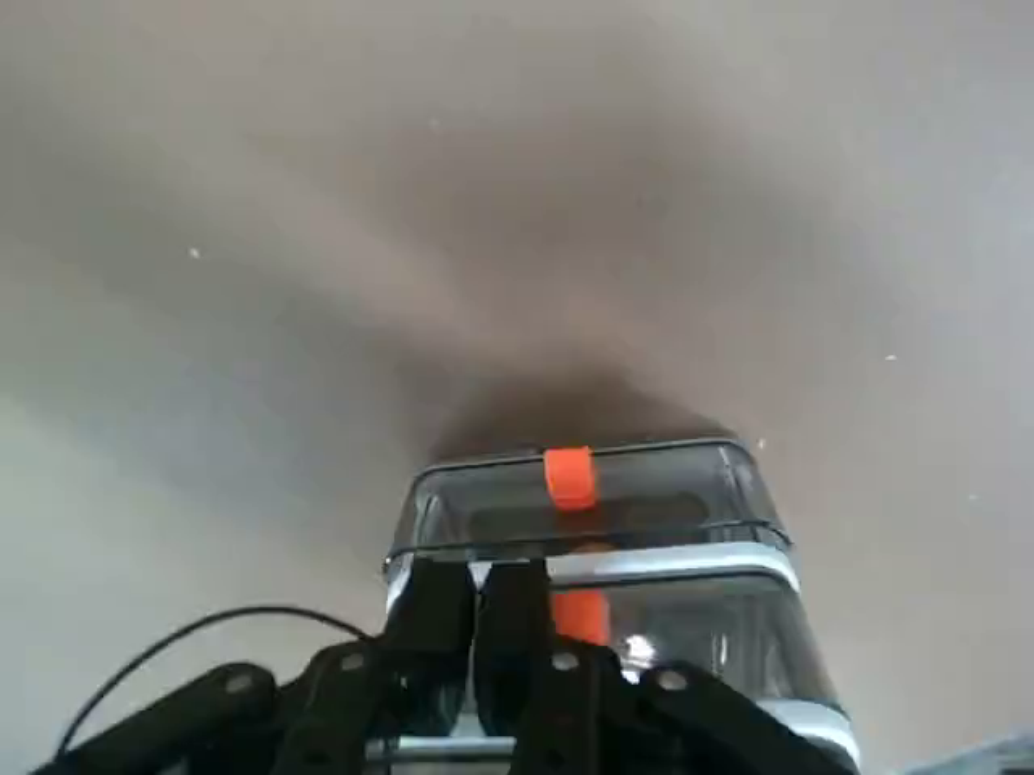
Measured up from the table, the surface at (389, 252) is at 0.0 inches.
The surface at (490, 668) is 4.7 inches above the table.
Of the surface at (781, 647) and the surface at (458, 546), the surface at (781, 647) is higher.
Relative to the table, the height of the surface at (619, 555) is 2.0 inches.
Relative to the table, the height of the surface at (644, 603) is 2.6 inches.
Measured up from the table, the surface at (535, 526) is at 1.4 inches.
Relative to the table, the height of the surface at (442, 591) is 3.9 inches.
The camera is 7.0 inches above the table.
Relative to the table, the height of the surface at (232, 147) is 0.0 inches.
